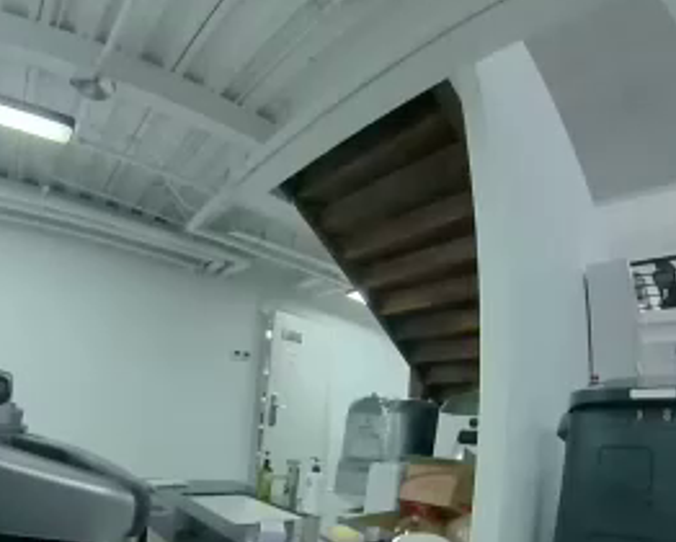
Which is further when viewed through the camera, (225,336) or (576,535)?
(225,336)

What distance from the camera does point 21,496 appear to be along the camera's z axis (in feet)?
0.339

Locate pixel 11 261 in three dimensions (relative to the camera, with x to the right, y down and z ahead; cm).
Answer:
(-248.8, -21.7, 247.3)

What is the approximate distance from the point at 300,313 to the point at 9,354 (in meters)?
2.825

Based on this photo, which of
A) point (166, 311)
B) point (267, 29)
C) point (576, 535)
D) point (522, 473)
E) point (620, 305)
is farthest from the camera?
point (166, 311)

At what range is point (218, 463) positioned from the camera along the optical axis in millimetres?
3083

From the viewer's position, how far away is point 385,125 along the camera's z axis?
2.234 meters

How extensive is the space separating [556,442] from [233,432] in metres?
2.776

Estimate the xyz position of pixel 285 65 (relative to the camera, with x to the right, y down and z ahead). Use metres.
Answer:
(-0.241, -1.052, 1.975)

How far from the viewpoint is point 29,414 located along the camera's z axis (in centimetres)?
220.8

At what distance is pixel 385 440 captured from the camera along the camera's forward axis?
227.0 centimetres

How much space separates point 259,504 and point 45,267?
2.640m

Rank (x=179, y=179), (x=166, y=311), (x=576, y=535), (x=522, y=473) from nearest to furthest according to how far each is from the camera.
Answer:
1. (x=576, y=535)
2. (x=522, y=473)
3. (x=179, y=179)
4. (x=166, y=311)

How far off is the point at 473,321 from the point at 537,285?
1.272 meters

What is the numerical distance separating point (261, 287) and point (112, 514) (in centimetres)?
393.3

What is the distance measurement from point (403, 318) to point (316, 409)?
5.104 feet

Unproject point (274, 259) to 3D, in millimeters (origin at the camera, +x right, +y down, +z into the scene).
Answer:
(-557, -113, 3500)

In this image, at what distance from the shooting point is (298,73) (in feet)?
6.625

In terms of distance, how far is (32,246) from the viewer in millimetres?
2618

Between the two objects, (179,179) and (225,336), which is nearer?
(179,179)

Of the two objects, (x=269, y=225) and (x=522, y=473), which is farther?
(x=269, y=225)

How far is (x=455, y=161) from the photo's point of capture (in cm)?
221.8

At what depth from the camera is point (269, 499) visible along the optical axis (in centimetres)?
133.8
